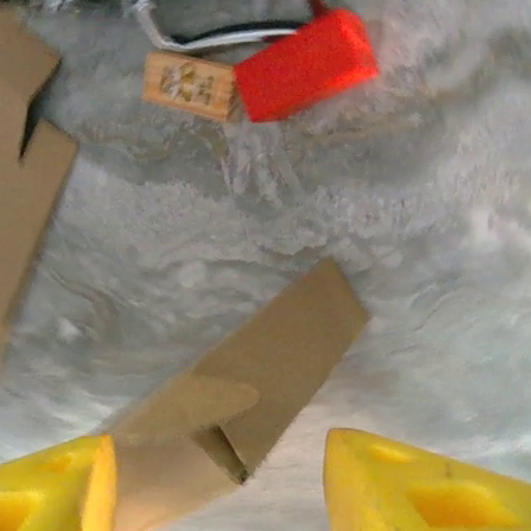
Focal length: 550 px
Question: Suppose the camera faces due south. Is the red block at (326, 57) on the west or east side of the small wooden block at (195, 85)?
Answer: west

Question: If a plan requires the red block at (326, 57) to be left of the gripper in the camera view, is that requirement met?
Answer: no

